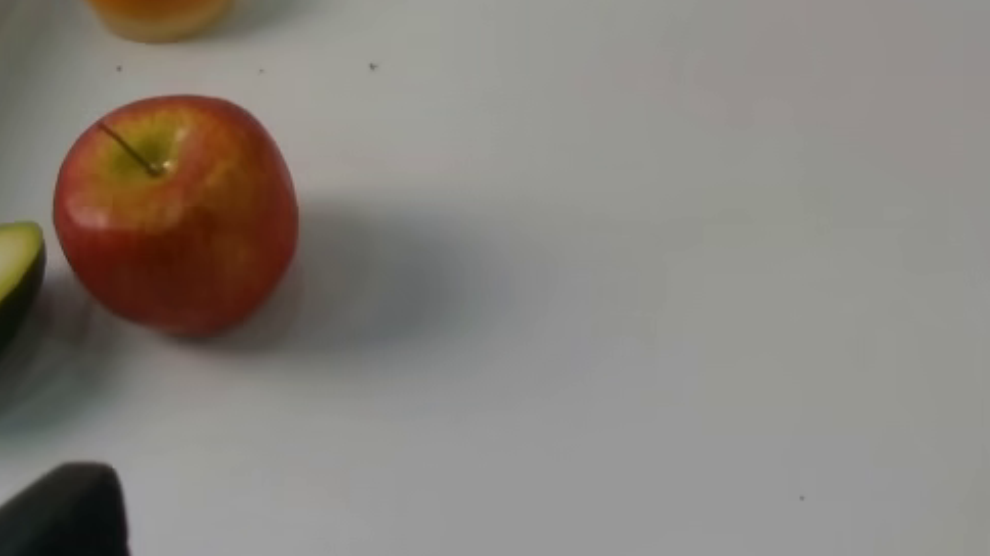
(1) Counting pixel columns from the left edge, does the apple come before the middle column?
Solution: yes
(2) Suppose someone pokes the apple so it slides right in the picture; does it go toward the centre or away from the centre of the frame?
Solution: toward the centre
